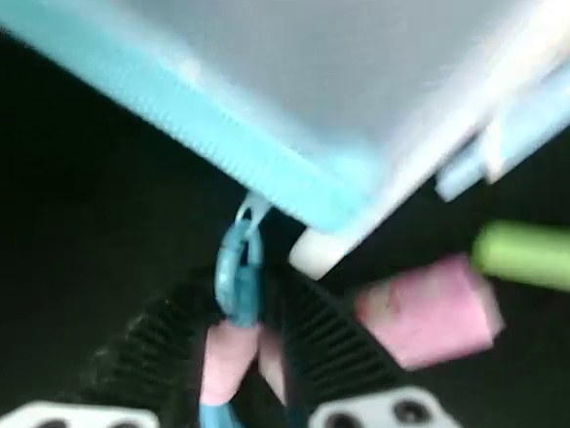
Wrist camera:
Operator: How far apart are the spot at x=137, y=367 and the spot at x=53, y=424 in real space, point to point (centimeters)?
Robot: 1.9
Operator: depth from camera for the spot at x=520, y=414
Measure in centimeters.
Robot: 14.4
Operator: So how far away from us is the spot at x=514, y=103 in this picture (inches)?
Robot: 3.9
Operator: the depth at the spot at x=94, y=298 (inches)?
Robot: 5.4
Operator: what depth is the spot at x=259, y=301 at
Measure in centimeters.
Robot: 12.2
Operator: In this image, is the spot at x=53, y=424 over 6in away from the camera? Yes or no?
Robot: no
